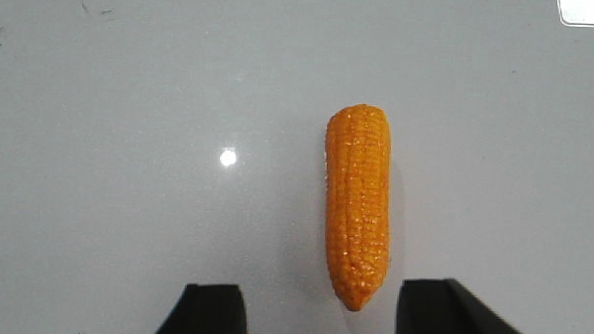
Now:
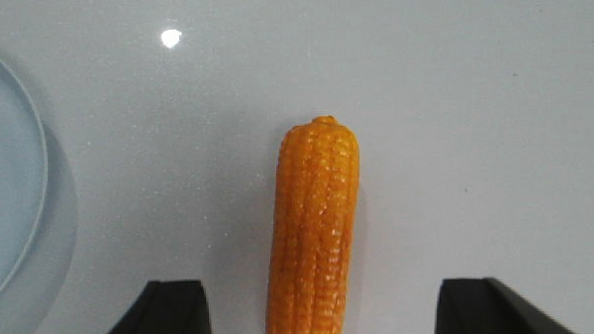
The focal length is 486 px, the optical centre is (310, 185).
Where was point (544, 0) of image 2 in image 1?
[530, 19]
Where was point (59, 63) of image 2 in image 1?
[163, 98]
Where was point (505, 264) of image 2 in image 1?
[527, 211]
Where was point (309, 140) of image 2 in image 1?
[348, 115]
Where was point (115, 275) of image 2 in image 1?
[207, 238]
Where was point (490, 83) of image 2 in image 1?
[493, 80]
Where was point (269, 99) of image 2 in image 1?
[317, 107]
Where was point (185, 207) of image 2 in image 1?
[258, 187]
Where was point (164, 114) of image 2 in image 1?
[239, 124]
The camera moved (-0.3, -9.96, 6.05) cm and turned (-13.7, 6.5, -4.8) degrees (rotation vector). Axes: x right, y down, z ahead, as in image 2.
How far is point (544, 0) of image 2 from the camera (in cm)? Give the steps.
Same point in image 1: (530, 19)
Lens distortion: small
Corrected for the turn = (530, 19) rotated by (13.7, -6.5, 4.8) degrees = (506, -94)
Parallax in y = -94 - 0 = -94 px
Pixels from centre = -94 - 185 = -279 px
Depth = (focal length * move down - pixels from centre * move ahead) / parallax = (486 * (-9.96) - (-279) * 6.05) / (-94) = (-4840.56 - (-1687.95)) / (-94) = -3152.61 / (-94) = 33.5 cm
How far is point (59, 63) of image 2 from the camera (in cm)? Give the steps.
Same point in image 1: (163, 98)
Lens distortion: small
Corrected for the turn = (163, 98) rotated by (13.7, -6.5, 4.8) degrees = (99, -53)
Parallax in y = -53 - 63 = -116 px
Pixels from centre = -53 - 185 = -238 px
Depth = (focal length * move down - pixels from centre * move ahead) / parallax = (486 * (-9.96) - (-238) * 6.05) / (-116) = (-4840.56 - (-1439.9)) / (-116) = -3400.66 / (-116) = 29.3 cm
